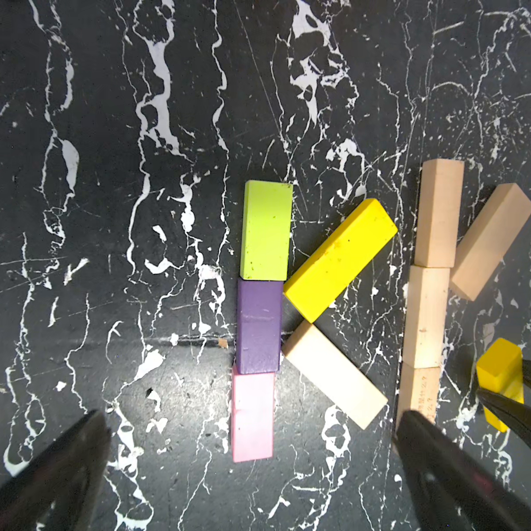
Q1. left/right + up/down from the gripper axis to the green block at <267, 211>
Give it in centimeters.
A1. Right by 0.7 cm, up by 2.8 cm

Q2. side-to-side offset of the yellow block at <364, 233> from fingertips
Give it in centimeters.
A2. Right by 7.6 cm

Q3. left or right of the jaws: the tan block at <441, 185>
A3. Right

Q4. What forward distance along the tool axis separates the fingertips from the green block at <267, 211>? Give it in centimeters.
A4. 12.3 cm

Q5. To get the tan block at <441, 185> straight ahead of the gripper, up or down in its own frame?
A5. Up

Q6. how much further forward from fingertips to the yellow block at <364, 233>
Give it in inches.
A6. 5.2 in

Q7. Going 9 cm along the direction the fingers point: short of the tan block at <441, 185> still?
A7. Yes

